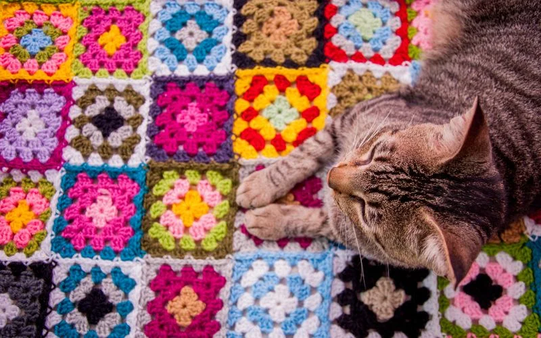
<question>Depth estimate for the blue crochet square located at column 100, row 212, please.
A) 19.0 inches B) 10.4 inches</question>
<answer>A) 19.0 inches</answer>
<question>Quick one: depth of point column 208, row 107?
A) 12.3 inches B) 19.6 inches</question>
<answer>B) 19.6 inches</answer>
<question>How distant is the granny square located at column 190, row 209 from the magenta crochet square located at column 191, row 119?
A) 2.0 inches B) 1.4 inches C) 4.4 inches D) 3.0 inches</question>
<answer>D) 3.0 inches</answer>
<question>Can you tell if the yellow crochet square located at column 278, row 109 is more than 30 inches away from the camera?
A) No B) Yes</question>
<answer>A) No</answer>
